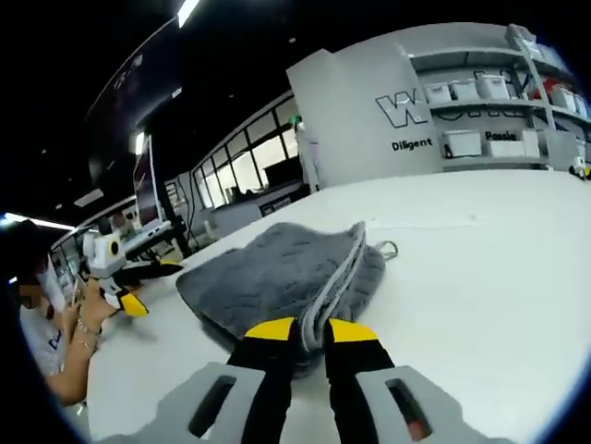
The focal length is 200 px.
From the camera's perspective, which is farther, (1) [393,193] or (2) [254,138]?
(2) [254,138]

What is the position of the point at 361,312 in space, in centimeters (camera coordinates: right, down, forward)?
(5.1, 7.5, 16.5)

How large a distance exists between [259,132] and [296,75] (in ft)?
6.309

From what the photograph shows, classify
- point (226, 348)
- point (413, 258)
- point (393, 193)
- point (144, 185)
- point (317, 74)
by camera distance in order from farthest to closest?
1. point (317, 74)
2. point (393, 193)
3. point (144, 185)
4. point (413, 258)
5. point (226, 348)

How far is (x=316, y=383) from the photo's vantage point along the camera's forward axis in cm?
10.5

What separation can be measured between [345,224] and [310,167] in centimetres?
220.8

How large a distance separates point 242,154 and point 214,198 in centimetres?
210.8

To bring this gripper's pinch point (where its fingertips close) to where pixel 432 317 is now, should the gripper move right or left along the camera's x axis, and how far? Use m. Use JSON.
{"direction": "right", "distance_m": 0.096}

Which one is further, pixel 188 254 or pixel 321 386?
pixel 188 254

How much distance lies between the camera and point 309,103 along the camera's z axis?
2.371 m

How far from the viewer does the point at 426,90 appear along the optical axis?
129.2 centimetres

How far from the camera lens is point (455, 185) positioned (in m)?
0.472

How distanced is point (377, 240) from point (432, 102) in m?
2.001

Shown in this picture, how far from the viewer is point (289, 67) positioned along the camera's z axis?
7.207ft

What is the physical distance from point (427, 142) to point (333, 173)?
136.5cm

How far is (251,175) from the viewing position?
4.539 metres

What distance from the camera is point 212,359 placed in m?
0.147

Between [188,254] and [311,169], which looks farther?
[311,169]

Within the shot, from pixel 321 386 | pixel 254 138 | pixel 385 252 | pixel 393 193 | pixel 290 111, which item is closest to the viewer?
pixel 321 386

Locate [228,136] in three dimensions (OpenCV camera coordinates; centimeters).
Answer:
(-202.8, -245.4, 437.3)

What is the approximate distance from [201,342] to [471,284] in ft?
0.968

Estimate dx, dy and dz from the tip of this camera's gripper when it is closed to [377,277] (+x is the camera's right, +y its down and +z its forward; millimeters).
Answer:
(63, -6, 66)

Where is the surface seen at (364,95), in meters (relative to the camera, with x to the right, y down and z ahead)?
(0.751, -1.760, 2.026)

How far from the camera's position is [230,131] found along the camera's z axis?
417.5 centimetres

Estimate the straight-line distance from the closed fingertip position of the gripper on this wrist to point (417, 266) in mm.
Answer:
142

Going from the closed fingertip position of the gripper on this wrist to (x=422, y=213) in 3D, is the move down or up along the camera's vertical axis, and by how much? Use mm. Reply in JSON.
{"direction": "up", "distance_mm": 92}

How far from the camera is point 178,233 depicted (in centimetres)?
53.7
